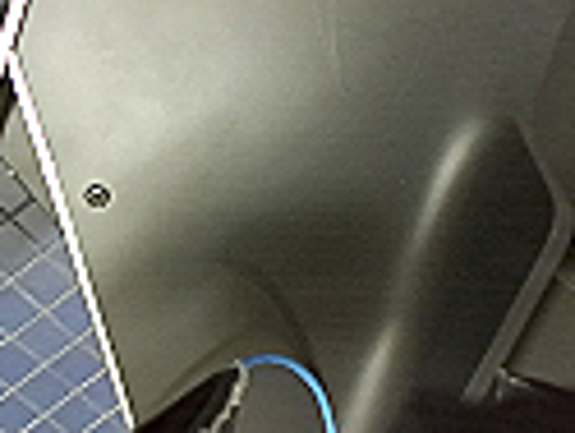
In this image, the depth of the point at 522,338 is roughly 17.6cm.
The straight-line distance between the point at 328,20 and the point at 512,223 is 11.7cm.
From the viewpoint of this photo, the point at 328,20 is 17.8cm away.
